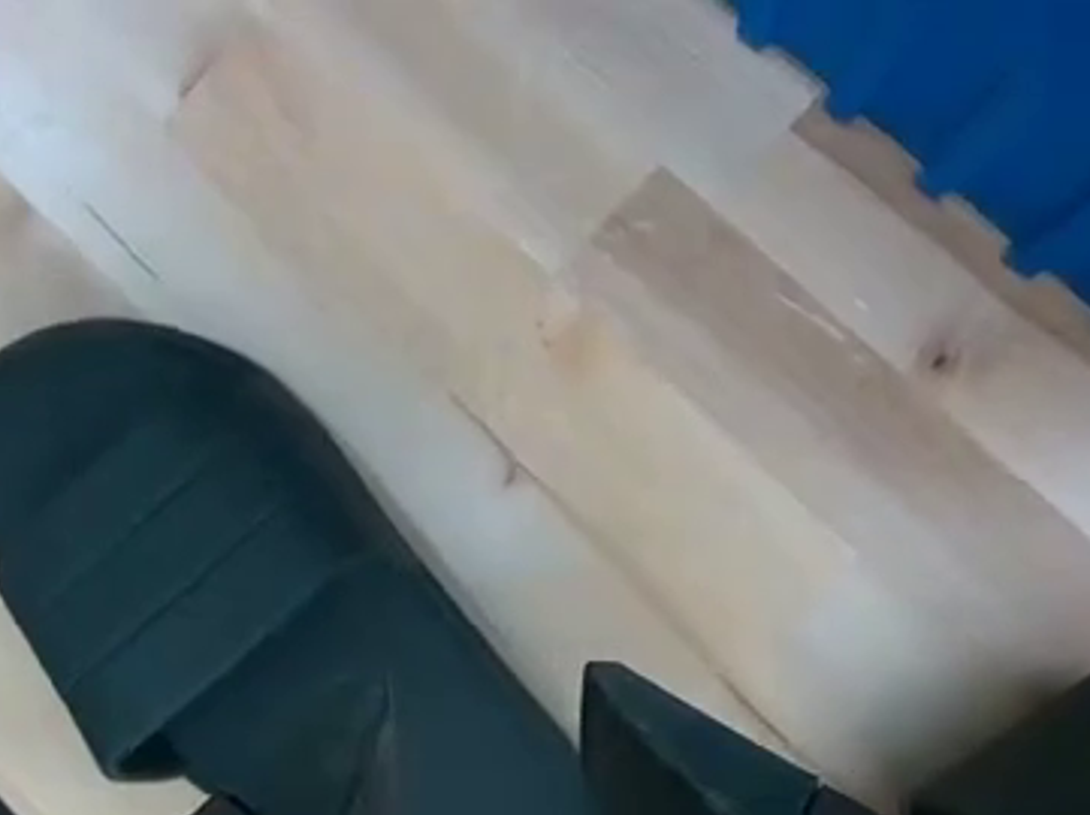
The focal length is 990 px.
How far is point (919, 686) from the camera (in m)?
0.264
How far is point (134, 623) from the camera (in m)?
0.234
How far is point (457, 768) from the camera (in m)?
0.254
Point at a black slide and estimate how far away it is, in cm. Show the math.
Location: (215, 584)
Opposite edges: (169, 775), (428, 572)
Span in pixels = sqrt((428 - 169)^2 + (775 - 572)^2) = 329 px
True span ≈ 8.3 cm
Depth = focal length * true span / span in pixels = 990 * 8.3 / 329 = 25.0 cm
